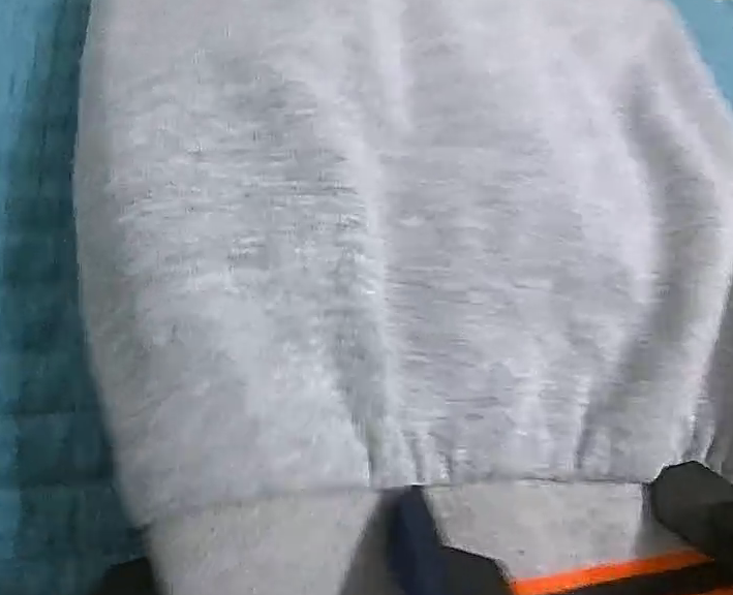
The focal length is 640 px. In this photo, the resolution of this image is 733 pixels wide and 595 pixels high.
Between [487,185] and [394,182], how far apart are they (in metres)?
0.028

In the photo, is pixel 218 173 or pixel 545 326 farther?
pixel 545 326

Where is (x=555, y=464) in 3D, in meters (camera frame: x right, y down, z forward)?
(0.049, 0.042, 0.154)

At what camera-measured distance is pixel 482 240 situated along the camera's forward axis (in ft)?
0.541

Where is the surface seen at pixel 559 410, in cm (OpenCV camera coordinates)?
(5.1, 2.9, 15.8)

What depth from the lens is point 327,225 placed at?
0.143 m

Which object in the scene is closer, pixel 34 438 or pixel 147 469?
pixel 147 469

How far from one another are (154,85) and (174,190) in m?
0.033

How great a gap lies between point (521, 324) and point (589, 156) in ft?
0.217

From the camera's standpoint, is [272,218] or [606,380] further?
[606,380]

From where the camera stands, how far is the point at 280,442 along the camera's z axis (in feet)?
0.385

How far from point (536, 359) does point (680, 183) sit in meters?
0.092

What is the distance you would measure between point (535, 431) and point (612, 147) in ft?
0.333

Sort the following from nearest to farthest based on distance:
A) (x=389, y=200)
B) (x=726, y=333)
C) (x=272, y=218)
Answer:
(x=272, y=218), (x=389, y=200), (x=726, y=333)

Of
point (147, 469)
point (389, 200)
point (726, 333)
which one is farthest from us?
point (726, 333)

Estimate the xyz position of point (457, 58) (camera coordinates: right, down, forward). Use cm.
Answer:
(2.9, -7.3, 18.3)

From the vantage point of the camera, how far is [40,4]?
0.666 ft

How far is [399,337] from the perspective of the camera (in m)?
0.146

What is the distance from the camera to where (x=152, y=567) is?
0.100 m

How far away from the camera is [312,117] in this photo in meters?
0.151

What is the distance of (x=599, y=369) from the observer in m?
0.168

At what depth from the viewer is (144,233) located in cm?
12.7
